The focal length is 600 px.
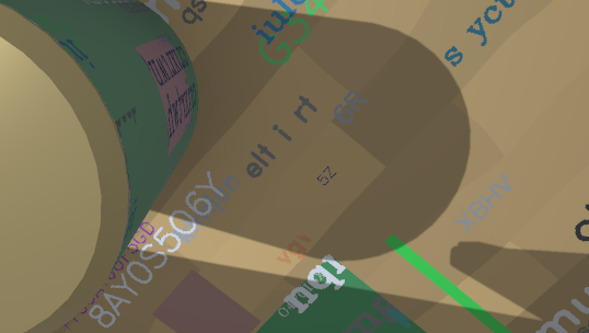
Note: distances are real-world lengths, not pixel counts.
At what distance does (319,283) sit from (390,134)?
0.064m

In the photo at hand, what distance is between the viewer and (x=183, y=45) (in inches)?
7.98

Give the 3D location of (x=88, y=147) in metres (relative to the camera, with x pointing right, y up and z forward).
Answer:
(-0.037, 0.003, 0.105)

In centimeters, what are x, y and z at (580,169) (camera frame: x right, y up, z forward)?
(10.3, -0.1, 22.4)

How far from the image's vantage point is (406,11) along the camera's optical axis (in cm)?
20.7

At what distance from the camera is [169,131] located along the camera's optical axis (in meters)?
0.153

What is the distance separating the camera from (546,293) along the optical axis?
0.779 feet

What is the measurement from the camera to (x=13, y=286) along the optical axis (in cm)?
11.2

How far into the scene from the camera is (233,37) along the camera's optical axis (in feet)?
0.682

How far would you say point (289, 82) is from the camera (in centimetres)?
21.3

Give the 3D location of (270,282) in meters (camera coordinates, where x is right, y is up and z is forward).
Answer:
(-0.009, -0.045, 0.234)

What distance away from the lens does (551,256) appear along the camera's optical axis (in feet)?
0.765

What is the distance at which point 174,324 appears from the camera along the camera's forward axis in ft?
0.781
